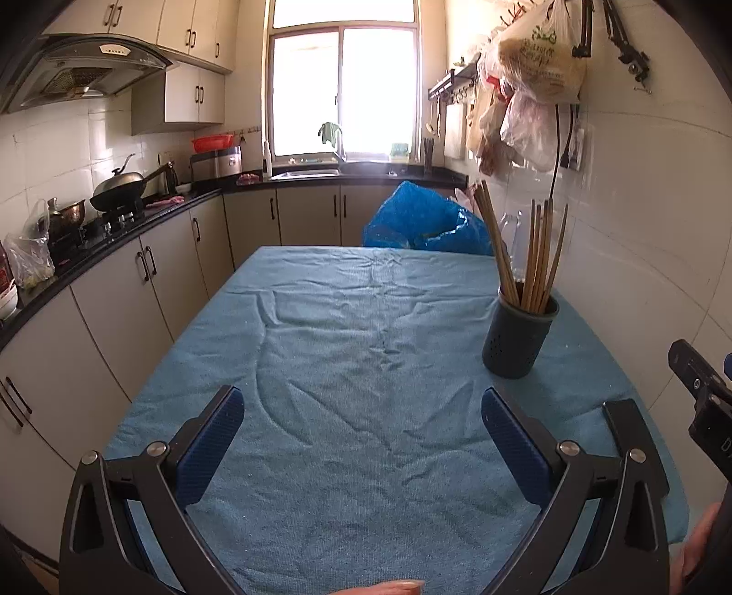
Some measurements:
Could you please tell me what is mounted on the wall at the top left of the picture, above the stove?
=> A range hood
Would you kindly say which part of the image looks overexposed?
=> The window at the back
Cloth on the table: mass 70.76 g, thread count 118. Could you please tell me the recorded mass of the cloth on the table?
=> 70.76 g
Determine whether the blue tablecloth located at (348, 357) is positioned farther from the camera than the dark round holder located at (520, 337). Reply YES or NO.
=> YES.
How far from the camera would you say the blue plastic bag located at (423, 227) is, in centimetres? Just the number.
=> 91.1
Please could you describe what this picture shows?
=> A kitchen with pale cabinets, dark counters and a bright window, seen over a cloth-covered table with a pot of sticks on it and black gripper jaws in the foreground.
